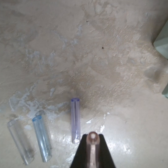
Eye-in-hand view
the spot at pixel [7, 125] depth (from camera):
12 cm
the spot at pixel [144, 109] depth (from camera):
12 cm
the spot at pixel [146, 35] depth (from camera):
11 cm
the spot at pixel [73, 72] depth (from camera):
12 cm
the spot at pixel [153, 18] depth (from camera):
11 cm
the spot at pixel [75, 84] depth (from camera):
12 cm
